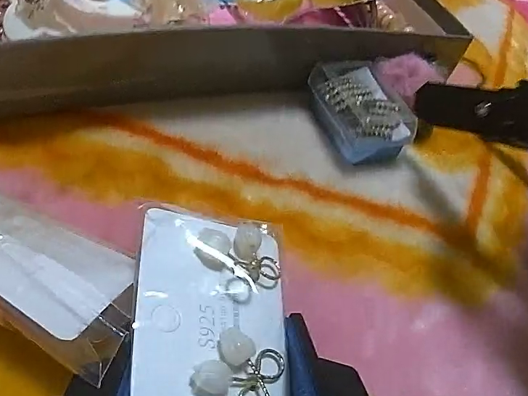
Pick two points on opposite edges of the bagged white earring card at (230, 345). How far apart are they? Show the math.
Physical span ~ 3.7 cm
Edge pixels: (132, 339), (285, 349)
Apparent span = sqrt((285 - 132)**2 + (349 - 339)**2) = 153 px
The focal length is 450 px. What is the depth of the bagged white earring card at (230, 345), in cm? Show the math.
Depth = focal length * physical span / apparent span = 450 * 3.7 / 153 = 10.9 cm
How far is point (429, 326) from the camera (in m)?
0.138
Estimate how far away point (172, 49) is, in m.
0.158
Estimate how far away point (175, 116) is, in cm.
17.6
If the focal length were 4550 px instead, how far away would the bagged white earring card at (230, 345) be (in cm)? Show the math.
Depth = focal length * physical span / apparent span = 4550 * 3.7 / 153 = 110.0 cm
